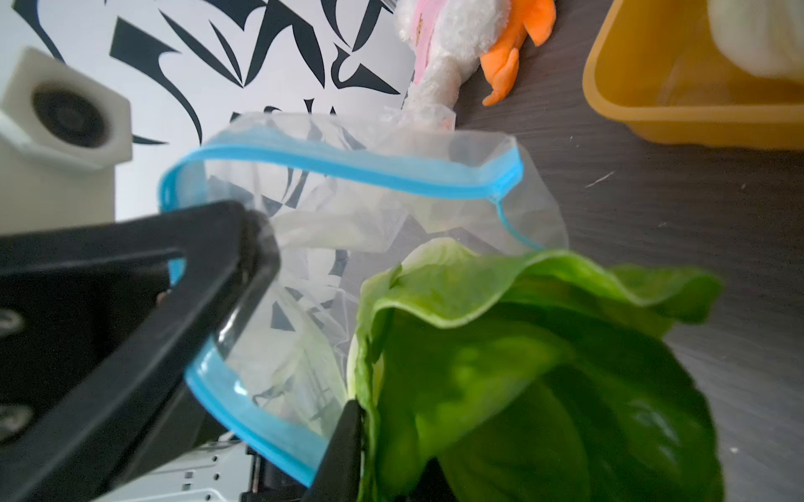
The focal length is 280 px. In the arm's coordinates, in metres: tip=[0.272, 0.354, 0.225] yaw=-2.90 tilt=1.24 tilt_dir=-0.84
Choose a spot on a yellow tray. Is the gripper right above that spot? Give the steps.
Yellow tray: at (663, 82)
Going straight down, the gripper lands at: (388, 413)
Error right in the picture ≈ 0.108 m
Error up in the picture ≈ 0.218 m
Picture right, in the arm's axes = (cos(yaw), sin(yaw)) = (cos(-2.90), sin(-2.90)) = (-0.971, -0.239)
Picture up, in the arm's axes = (-sin(yaw), cos(yaw)) = (0.239, -0.971)
Move = error right × picture right + error up × picture up = 0.108 × (-0.971, -0.239) + 0.218 × (0.239, -0.971) = (-0.053, -0.237) m
New position = tip + move = (0.272, 0.354) + (-0.053, -0.237) = (0.219, 0.117) m
Length of the move = √((-0.053)² + (-0.237)²) = 0.243 m
Lined up (within 0.02 m)? 0.243 ≥ 0.02, so no
